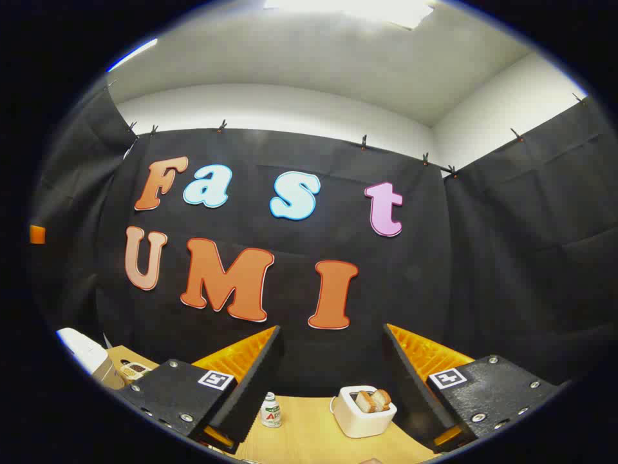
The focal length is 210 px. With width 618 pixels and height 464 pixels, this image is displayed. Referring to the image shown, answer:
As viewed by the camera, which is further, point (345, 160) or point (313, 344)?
point (345, 160)

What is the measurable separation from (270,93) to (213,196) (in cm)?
123.2

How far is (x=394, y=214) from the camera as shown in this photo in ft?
2.964

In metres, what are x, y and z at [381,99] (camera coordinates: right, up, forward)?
(0.769, 1.742, 1.784)

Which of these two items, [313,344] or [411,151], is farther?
[411,151]

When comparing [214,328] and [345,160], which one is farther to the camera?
[345,160]

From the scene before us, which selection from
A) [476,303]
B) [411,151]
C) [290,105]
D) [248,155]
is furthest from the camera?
[411,151]

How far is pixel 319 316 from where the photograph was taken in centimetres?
73.0

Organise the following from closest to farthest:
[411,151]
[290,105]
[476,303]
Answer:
[476,303] < [290,105] < [411,151]

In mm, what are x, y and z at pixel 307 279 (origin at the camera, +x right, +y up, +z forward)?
(-8, -206, 772)

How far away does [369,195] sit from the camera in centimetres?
90.8

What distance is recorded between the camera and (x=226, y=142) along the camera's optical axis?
0.922 m

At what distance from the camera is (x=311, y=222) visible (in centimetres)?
84.4

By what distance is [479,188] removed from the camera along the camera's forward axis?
76.8 centimetres

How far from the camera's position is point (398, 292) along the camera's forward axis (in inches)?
30.67

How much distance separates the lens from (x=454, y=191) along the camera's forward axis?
3.093 ft

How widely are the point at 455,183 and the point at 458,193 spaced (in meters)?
0.091

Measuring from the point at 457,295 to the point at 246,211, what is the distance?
106.1cm

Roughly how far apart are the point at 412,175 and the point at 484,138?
115.1 cm

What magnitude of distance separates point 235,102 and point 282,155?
870 millimetres

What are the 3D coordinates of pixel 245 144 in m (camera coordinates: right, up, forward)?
(-0.336, 0.508, 0.932)

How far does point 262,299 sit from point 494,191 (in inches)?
46.71

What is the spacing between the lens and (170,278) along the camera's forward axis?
2.360 feet
